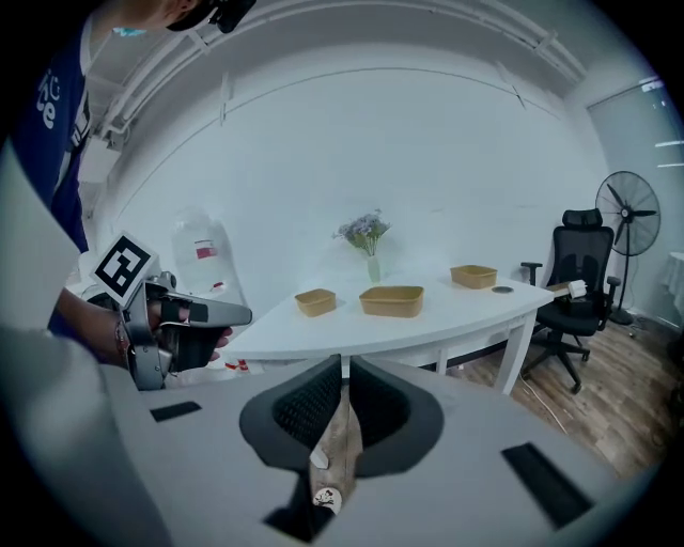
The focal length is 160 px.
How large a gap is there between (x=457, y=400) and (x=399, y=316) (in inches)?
13.73

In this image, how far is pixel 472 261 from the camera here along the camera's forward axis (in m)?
0.842

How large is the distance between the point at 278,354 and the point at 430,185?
104.1 centimetres

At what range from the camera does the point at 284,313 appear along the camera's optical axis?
562mm

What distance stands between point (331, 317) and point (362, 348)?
0.174 meters

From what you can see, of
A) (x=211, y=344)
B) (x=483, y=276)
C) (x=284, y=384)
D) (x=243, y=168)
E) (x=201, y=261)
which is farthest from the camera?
(x=243, y=168)

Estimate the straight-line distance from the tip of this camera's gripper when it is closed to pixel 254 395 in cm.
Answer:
6.3

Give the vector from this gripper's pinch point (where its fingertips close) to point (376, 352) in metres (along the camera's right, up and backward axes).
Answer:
(0.068, -0.101, -0.196)

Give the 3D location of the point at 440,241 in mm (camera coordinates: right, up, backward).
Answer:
(545, 195, -839)

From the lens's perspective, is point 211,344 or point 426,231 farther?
point 426,231

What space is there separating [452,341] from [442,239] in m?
0.721

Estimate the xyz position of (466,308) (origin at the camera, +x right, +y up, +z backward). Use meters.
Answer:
(0.301, -0.082, -0.345)

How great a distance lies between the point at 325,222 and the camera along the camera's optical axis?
2.824 ft

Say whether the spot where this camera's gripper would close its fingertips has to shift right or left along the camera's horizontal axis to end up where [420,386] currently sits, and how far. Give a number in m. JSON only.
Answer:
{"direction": "right", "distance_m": 0.041}

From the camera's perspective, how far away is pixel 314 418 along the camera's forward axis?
69 millimetres

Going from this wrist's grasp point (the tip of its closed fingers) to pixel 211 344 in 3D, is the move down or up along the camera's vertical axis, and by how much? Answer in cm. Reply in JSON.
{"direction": "down", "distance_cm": 3.5}

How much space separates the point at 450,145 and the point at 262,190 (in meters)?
1.187

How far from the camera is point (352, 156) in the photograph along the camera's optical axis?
78.0 cm

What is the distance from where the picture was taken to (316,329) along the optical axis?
400mm

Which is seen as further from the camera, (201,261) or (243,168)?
(243,168)

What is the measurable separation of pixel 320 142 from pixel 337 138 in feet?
0.335

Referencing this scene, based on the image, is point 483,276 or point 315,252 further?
point 315,252

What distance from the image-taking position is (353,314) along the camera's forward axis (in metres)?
0.455

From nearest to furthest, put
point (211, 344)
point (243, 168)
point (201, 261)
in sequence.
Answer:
point (211, 344)
point (201, 261)
point (243, 168)

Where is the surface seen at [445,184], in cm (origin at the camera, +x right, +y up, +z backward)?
(57.4, 53.2, -77.5)

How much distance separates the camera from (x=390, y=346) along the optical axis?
0.298 metres

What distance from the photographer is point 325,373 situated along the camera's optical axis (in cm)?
8.6
